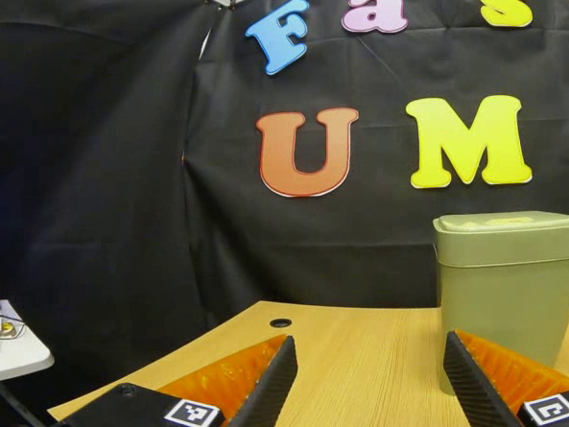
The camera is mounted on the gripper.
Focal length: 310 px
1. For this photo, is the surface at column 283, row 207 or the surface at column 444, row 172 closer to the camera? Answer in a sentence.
The surface at column 283, row 207 and the surface at column 444, row 172 differ in depth, and the closer of them is the surface at column 444, row 172.
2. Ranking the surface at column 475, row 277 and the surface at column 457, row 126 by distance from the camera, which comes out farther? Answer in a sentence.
Of the surface at column 475, row 277 and the surface at column 457, row 126, the one sitting further away is the surface at column 457, row 126.
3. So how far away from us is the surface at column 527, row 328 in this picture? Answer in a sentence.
From the viewpoint of this photo, the surface at column 527, row 328 is 252 mm away.
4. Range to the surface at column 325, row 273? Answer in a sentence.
From the lens, the surface at column 325, row 273 is about 817 mm away.
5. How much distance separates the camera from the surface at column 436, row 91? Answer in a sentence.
The distance between the lens and the surface at column 436, row 91 is 721 mm.
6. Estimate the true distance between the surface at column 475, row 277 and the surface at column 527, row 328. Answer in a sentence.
Measured in 3D, the distance from the surface at column 475, row 277 to the surface at column 527, row 328 is 109 mm.
